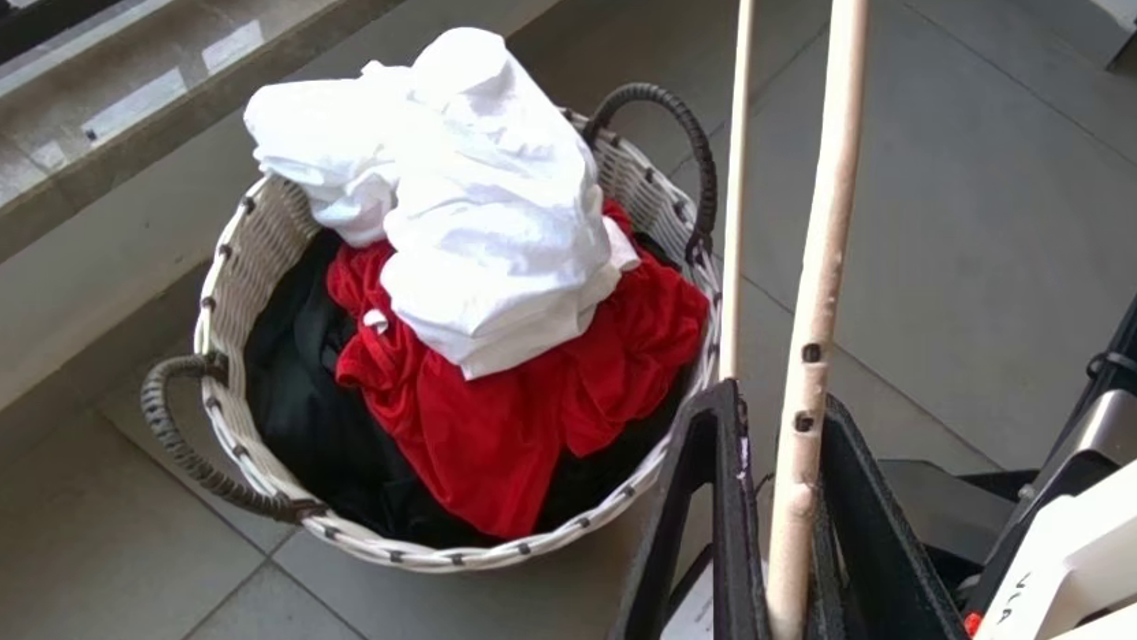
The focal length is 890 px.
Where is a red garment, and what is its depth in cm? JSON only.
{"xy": [483, 430], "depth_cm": 64.1}
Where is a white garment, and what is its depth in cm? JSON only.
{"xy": [435, 156], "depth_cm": 56.8}
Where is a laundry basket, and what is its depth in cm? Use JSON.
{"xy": [271, 231], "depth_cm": 68.7}
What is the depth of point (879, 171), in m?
1.297
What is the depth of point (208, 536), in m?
0.900
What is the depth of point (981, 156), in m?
1.353
